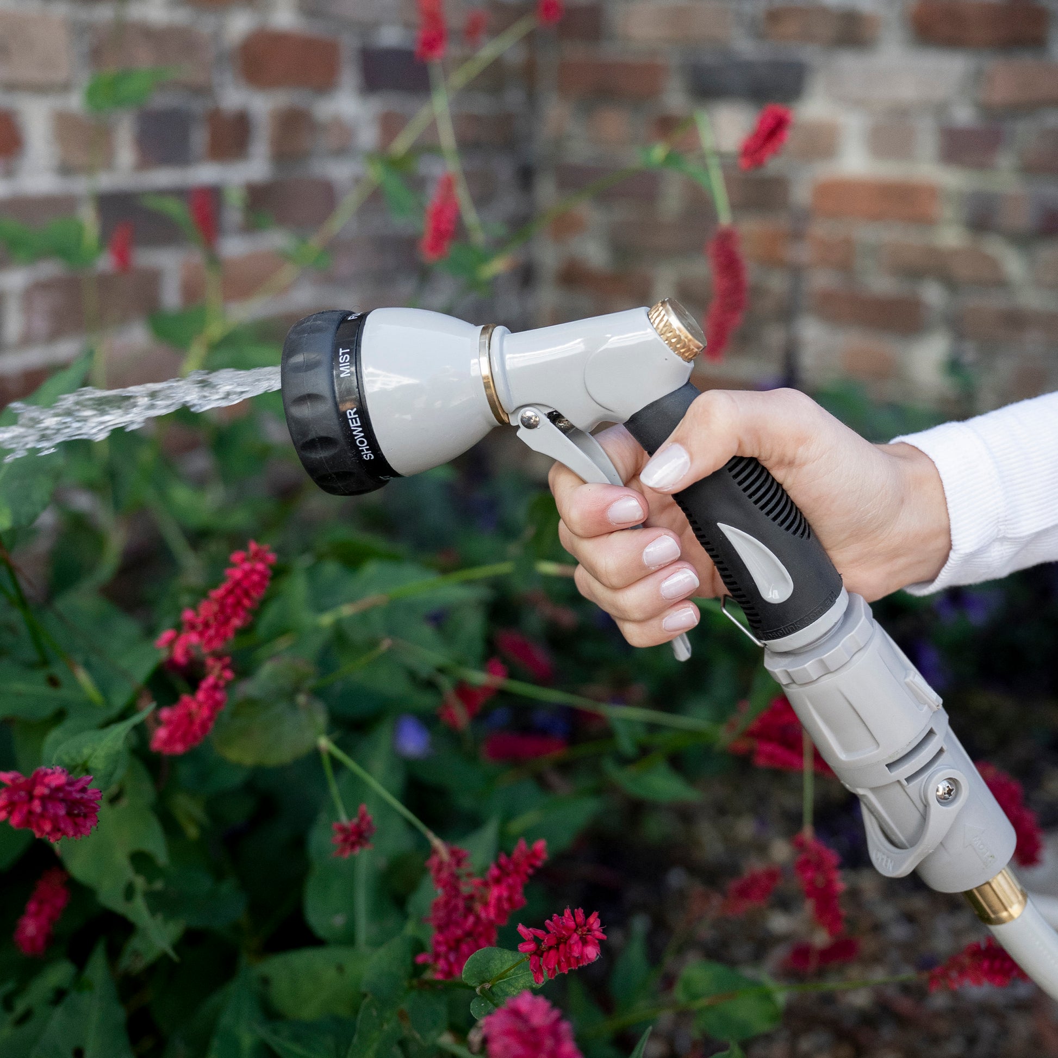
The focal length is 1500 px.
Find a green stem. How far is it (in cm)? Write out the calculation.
Location: (453, 154)
Edge pixels: (431, 62), (476, 244)
Span in pixels = sqrt((476 - 431)**2 + (244 - 62)**2) = 187 px
Physical span ~ 9.3 cm
Distance from the camera = focal length * physical span / span in pixels = 1500 * 9.3 / 187 = 74.6 cm
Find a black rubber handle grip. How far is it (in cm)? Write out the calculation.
Location: (747, 527)
Edge pixels: (654, 402), (813, 620)
Span in pixels = sqrt((813 - 654)**2 + (620 - 402)**2) = 270 px
Physical span ~ 9.1 cm
Distance from the camera = focal length * physical span / span in pixels = 1500 * 9.1 / 270 = 50.6 cm
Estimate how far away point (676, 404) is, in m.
0.50
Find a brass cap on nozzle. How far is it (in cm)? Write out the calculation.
Location: (677, 328)
Edge pixels: (657, 304), (697, 353)
Span in pixels = sqrt((697 - 657)**2 + (353 - 304)**2) = 63 px
Physical span ~ 2.1 cm
Distance from the camera = focal length * physical span / span in pixels = 1500 * 2.1 / 63 = 50.0 cm
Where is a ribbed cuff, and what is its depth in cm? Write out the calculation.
Location: (962, 501)
Edge pixels: (958, 422), (968, 583)
Span in pixels = sqrt((968 - 958)**2 + (583 - 422)**2) = 161 px
Physical span ~ 6.2 cm
Distance from the camera = focal length * physical span / span in pixels = 1500 * 6.2 / 161 = 57.8 cm
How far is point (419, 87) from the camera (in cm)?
96.3
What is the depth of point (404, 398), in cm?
48.8
